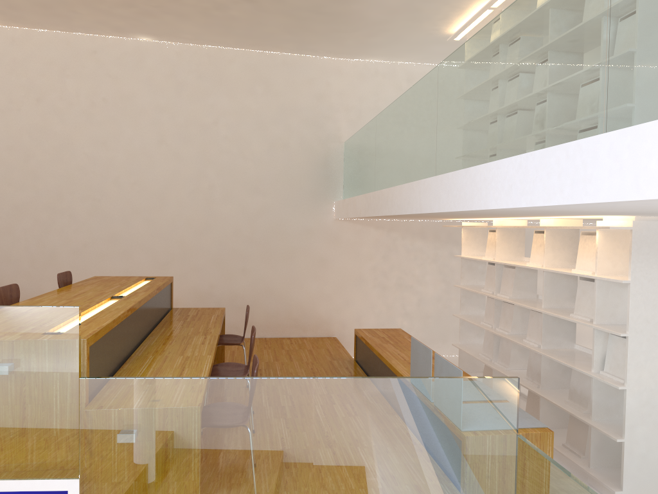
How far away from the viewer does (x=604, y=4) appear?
2021 millimetres

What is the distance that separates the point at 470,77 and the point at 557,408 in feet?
9.41

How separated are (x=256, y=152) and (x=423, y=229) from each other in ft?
7.94

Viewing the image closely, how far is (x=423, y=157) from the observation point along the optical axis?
13.3 feet

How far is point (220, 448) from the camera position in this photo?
8.45 ft

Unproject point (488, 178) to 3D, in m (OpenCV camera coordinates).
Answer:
(0.76, -0.33, 2.71)

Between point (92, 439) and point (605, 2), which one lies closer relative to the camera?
point (605, 2)

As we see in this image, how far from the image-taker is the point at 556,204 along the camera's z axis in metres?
2.11

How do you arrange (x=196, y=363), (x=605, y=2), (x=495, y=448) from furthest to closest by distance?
(x=196, y=363)
(x=495, y=448)
(x=605, y=2)

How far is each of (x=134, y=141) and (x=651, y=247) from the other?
5.77 meters

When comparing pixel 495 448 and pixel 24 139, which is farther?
pixel 24 139

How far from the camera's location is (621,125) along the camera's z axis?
192 cm

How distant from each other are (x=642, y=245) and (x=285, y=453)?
8.18 feet

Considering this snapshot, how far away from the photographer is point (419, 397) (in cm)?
263

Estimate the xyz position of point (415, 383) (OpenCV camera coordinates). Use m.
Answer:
(0.40, 0.63, 2.62)

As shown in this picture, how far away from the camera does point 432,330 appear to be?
768 centimetres

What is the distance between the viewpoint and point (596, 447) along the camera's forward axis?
389cm

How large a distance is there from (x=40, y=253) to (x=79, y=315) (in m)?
5.00

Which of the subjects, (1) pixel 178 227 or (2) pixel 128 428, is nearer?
(2) pixel 128 428

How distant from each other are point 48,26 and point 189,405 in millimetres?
5944

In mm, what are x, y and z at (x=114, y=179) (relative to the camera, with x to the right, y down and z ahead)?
(-2636, -834, 7009)

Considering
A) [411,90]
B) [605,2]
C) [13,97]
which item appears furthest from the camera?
[13,97]

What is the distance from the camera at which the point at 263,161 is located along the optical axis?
286 inches
